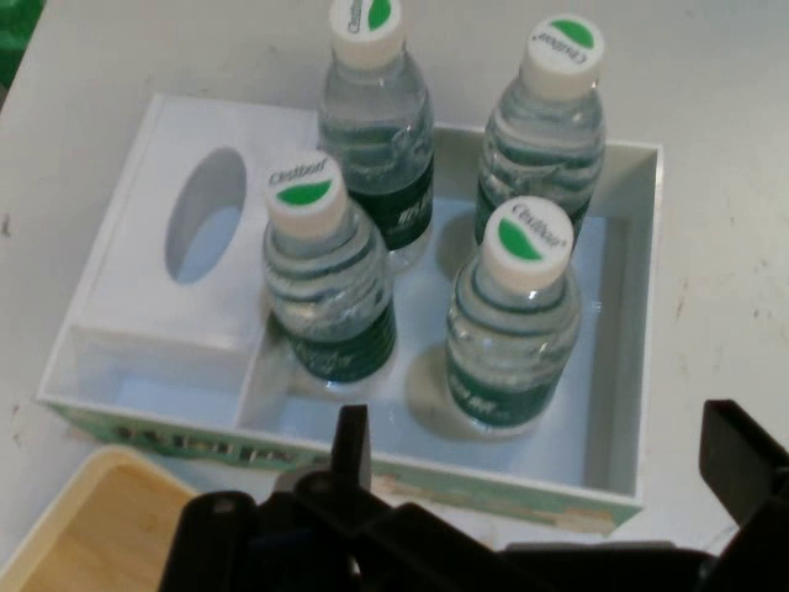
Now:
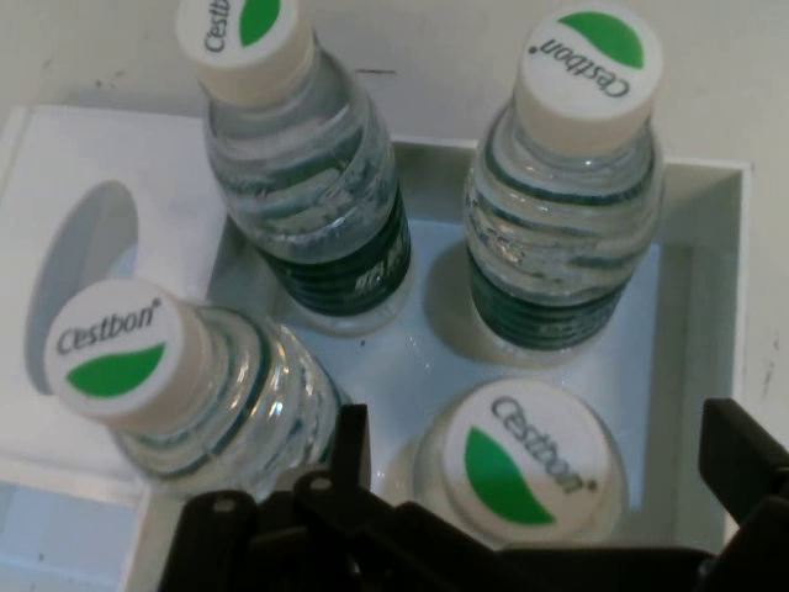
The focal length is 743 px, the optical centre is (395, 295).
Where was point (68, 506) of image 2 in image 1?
[165, 393]
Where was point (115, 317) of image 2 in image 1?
[303, 166]
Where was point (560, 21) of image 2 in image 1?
[549, 24]
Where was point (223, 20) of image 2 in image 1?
[358, 15]
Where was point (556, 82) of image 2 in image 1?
[546, 53]
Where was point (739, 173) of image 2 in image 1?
[655, 152]
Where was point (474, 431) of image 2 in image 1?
[504, 218]
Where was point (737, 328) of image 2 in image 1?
[654, 244]
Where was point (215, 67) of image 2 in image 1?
[352, 42]
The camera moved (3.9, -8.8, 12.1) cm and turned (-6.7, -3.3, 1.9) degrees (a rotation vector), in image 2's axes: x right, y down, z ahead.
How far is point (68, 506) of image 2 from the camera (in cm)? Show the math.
Match in image 1: (165, 393)
Lens distortion: small
Without the rotation = (165, 393) rotated by (6.7, 3.3, -1.9) degrees = (215, 311)
Shift in y = 311 - 506 = -195 px
Pixels from centre = 311 - 295 = 16 px
Depth = (focal length × move down - pixels from centre × move ahead) / shift = (743 × (-8.8) - 16 × 12.1) / (-195) = (-6538.4 - 193.6) / (-195) = -6732 / (-195) = 34.5 cm
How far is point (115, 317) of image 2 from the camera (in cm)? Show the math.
Match in image 1: (303, 166)
Lens distortion: small
Without the rotation = (303, 166) rotated by (6.7, 3.3, -1.9) degrees = (339, 78)
Shift in y = 78 - 317 = -239 px
Pixels from centre = 78 - 295 = -217 px
Depth = (focal length × move down - pixels from centre × move ahead) / shift = (743 × (-8.8) - (-217) × 12.1) / (-239) = (-6538.4 - (-2625.7)) / (-239) = -3912.7 / (-239) = 16.4 cm
